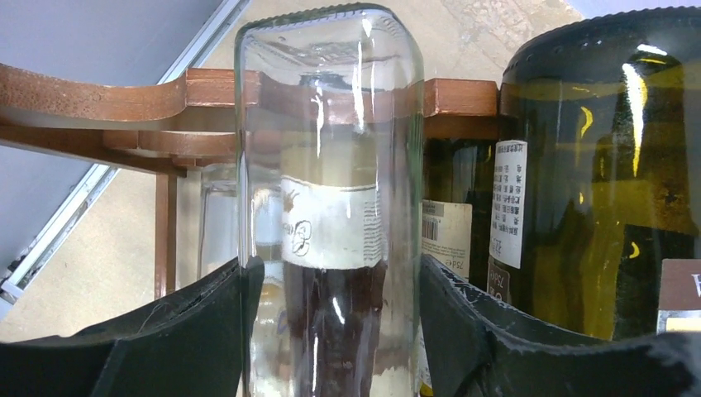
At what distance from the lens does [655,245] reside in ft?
0.333

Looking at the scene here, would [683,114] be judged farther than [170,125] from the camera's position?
No

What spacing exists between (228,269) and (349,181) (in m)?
0.052

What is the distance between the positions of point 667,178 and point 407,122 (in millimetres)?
80

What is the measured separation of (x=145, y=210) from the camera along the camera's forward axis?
0.373 metres

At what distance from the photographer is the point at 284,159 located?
0.129 metres

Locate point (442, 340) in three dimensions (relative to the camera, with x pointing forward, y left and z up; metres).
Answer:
(0.101, -0.025, -0.040)

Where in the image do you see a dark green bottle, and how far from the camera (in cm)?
[595, 165], 10.8 cm

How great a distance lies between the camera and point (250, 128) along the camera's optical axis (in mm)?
127

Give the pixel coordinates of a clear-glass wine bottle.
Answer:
[331, 124]

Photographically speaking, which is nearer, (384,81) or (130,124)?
(384,81)

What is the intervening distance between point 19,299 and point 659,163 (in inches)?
20.42

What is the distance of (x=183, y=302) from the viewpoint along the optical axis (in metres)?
0.091

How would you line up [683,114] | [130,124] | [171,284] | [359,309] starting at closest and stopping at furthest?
[683,114] < [359,309] < [130,124] < [171,284]

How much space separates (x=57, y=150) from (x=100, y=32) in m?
0.180

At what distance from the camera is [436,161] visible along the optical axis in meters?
0.223

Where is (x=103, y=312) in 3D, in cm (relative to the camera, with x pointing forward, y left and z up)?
(36.6, 26.3, -11.5)

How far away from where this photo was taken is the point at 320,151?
0.128 metres

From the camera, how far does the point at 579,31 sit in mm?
110

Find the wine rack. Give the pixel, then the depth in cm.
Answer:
[91, 99], 14.5 cm
